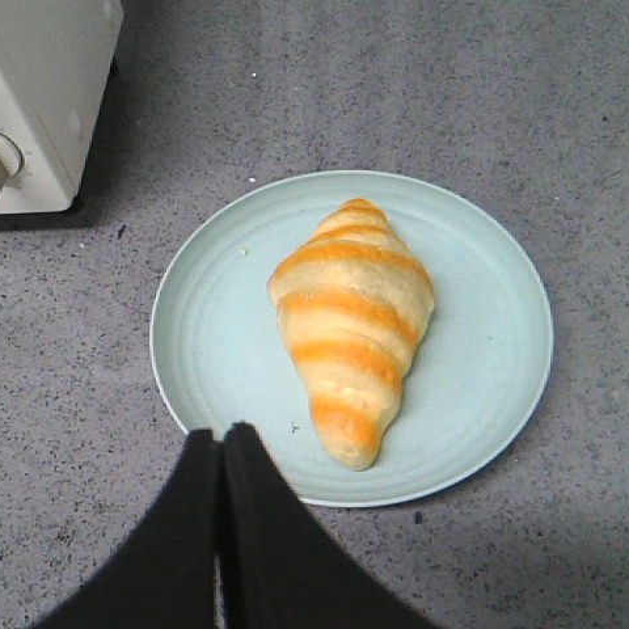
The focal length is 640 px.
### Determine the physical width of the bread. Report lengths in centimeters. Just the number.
7.6

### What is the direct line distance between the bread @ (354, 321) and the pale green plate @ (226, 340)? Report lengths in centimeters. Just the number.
8.2

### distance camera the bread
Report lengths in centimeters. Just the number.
30.3

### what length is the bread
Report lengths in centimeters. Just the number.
11.3

